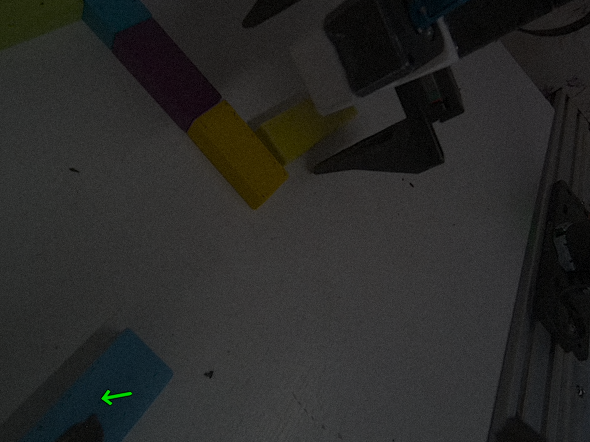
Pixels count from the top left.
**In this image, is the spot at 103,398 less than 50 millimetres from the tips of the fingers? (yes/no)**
No

